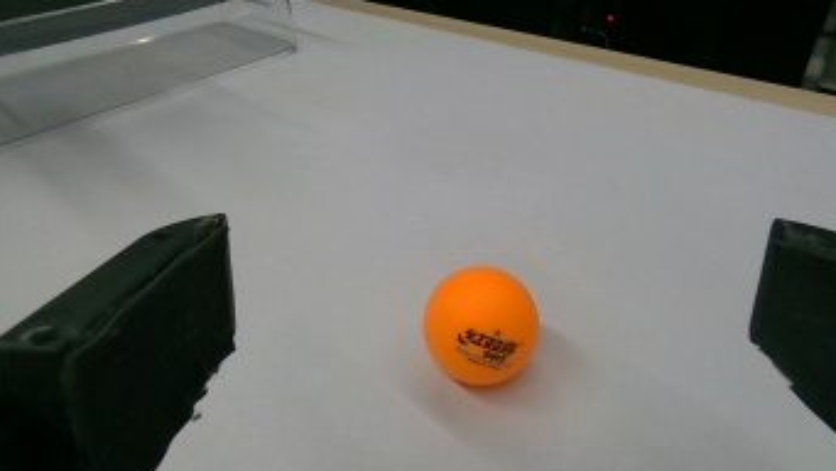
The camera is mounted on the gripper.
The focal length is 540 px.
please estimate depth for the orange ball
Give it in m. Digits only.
0.168
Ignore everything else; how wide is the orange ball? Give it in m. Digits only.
0.038
